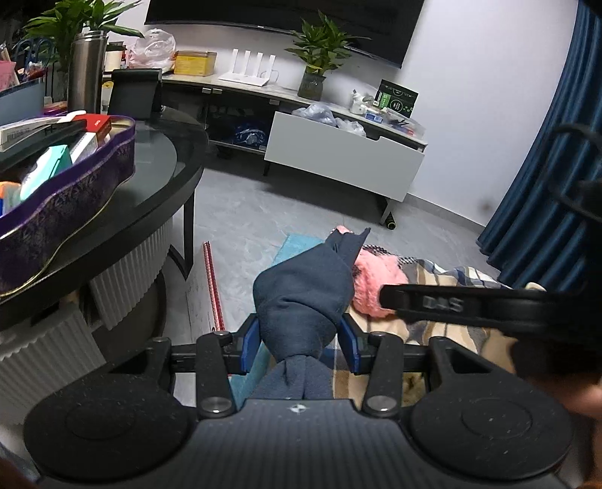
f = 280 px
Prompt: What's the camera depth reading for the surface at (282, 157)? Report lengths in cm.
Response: 107.0 cm

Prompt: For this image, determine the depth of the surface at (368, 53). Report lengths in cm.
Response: 107.1 cm

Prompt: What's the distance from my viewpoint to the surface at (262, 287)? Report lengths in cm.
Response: 15.5 cm

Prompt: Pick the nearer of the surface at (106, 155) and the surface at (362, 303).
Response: The surface at (106, 155)

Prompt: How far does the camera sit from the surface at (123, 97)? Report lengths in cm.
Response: 40.8 cm

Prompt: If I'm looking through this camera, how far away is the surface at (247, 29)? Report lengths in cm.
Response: 107.0 cm

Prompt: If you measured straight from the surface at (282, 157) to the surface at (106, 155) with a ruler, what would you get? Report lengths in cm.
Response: 92.1 cm

